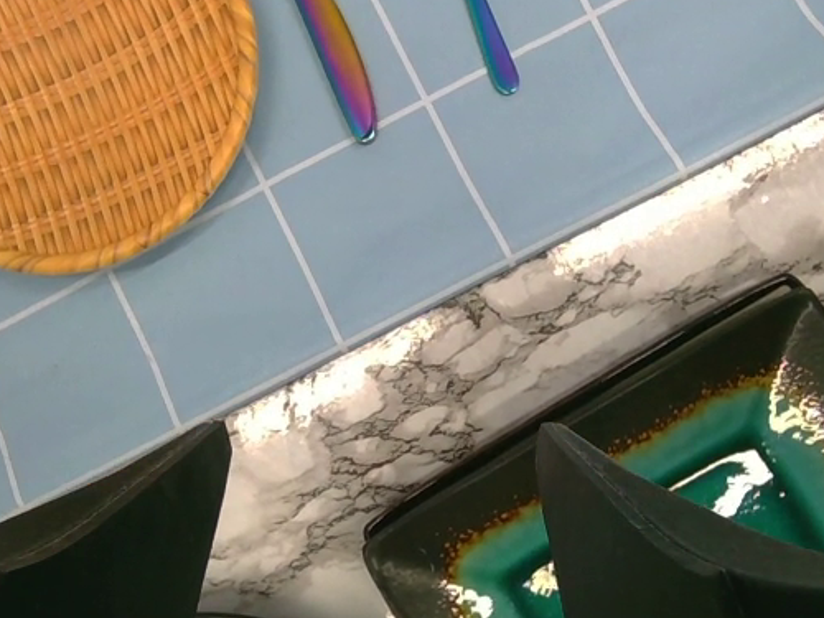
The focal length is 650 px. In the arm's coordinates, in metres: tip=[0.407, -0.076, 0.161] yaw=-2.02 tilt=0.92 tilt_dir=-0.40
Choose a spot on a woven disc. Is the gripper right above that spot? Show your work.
Woven disc: pixel (65, 96)
Where the gripper would land: (414, 414)
Offset right in the picture: about -0.155 m
Offset up in the picture: about 0.144 m
Picture right, in the arm's axes = (cos(yaw), sin(yaw)) = (cos(-2.02), sin(-2.02)) = (-0.434, -0.901)
Picture up, in the arm's axes = (-sin(yaw), cos(yaw)) = (0.901, -0.434)
Move = offset right * picture right + offset up * picture up = -0.155 * (-0.434, -0.901) + 0.144 * (0.901, -0.434) = (0.197, 0.077) m
New position = tip + move = (0.407, -0.076) + (0.197, 0.077) = (0.604, 0.001) m
Length of the move = sqrt(0.197^2 + 0.077^2) = 0.212 m
Lined up (within 0.02 m)? 0.212 >= 0.02, so no
